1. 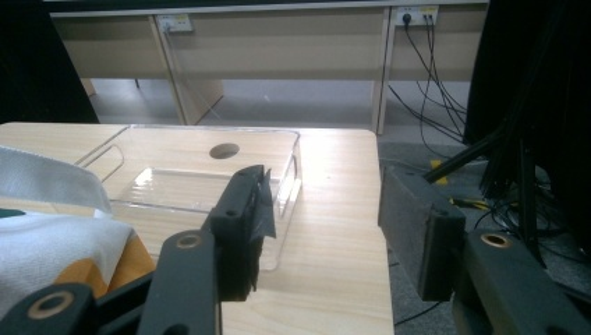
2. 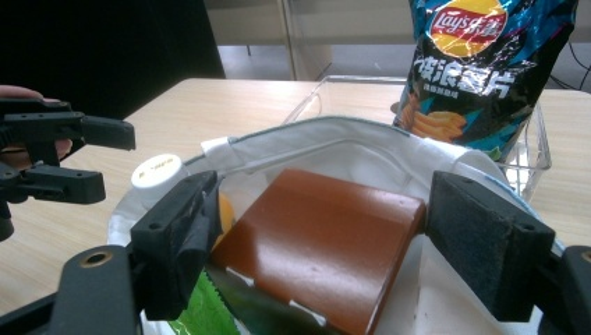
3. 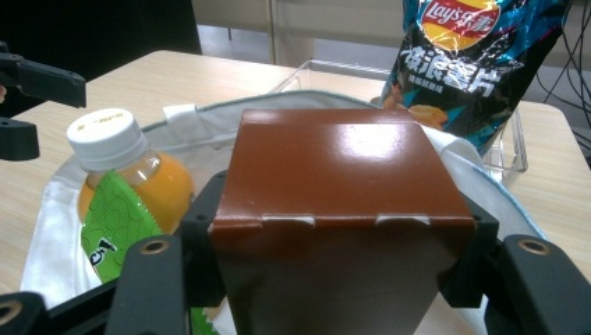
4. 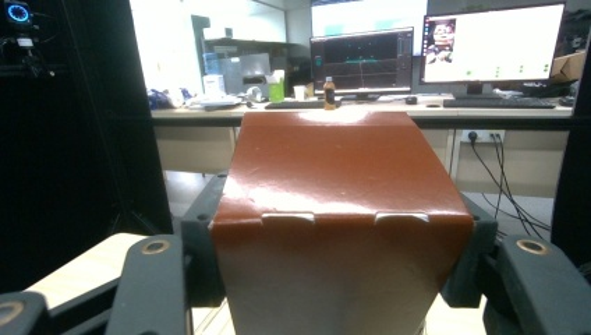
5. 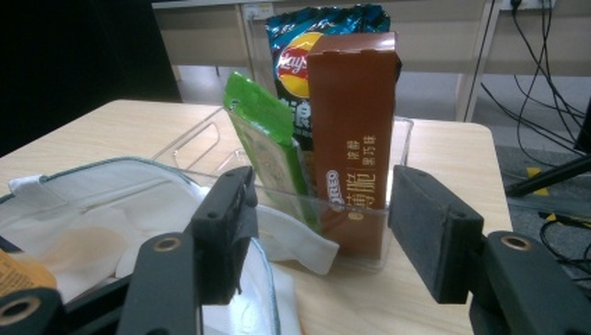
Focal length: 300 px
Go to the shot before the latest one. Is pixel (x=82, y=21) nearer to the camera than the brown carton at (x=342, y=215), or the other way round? Comparing the brown carton at (x=342, y=215) with pixel (x=82, y=21), the nearer to the camera is the brown carton at (x=342, y=215).
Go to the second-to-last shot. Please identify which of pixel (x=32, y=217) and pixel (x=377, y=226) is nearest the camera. In the depth comparison of pixel (x=32, y=217) and pixel (x=377, y=226), the closer one is pixel (x=377, y=226).
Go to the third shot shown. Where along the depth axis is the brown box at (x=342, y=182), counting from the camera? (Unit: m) The camera is separated from the brown box at (x=342, y=182) by 0.07 m.
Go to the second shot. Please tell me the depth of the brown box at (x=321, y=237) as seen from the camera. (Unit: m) Along the camera's viewing axis, the brown box at (x=321, y=237) is 0.09 m out.
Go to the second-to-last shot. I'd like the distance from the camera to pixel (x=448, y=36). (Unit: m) As far as I can tell, pixel (x=448, y=36) is 1.56 m from the camera.
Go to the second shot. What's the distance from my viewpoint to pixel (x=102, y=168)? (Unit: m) From where the picture was taken, pixel (x=102, y=168) is about 0.50 m away.
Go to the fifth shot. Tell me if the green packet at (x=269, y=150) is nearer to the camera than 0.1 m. no
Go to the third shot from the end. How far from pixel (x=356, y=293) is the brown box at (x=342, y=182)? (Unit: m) The direct distance between the brown box at (x=342, y=182) and pixel (x=356, y=293) works out to 0.03 m.
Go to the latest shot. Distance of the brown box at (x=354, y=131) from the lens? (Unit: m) Along the camera's viewing axis, the brown box at (x=354, y=131) is 0.20 m out.
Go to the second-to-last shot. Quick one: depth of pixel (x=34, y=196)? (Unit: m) Looking through the camera, pixel (x=34, y=196) is about 1.23 m away.
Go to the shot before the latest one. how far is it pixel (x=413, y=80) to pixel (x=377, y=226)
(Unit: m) Taking depth into account, pixel (x=413, y=80) and pixel (x=377, y=226) are 1.89 m apart.
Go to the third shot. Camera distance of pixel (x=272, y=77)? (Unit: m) The camera sees pixel (x=272, y=77) at a depth of 0.57 m.
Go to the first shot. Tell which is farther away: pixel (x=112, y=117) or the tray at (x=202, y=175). Of pixel (x=112, y=117) and the tray at (x=202, y=175), the camera is farther from pixel (x=112, y=117).
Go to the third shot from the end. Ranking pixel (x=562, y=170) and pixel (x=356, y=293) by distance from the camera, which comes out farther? Depth comparison of pixel (x=562, y=170) and pixel (x=356, y=293): the farther is pixel (x=562, y=170).
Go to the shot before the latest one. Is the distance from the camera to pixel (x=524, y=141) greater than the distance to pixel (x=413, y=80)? no
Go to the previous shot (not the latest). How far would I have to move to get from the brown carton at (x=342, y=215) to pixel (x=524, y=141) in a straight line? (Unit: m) The distance of the brown carton at (x=342, y=215) from pixel (x=524, y=141) is about 1.63 m.
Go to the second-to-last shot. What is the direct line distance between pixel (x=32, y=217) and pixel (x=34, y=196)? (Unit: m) Taking depth into account, pixel (x=32, y=217) and pixel (x=34, y=196) are 0.09 m apart.
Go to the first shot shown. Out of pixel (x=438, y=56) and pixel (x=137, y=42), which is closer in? Checking pixel (x=438, y=56) against pixel (x=137, y=42), the one with less depth is pixel (x=438, y=56).
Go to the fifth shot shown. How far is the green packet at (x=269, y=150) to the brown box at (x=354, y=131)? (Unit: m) From the green packet at (x=269, y=150) to the brown box at (x=354, y=131) it is 0.08 m.
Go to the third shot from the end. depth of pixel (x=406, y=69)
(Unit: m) From where the picture was taken, pixel (x=406, y=69) is about 0.30 m away.
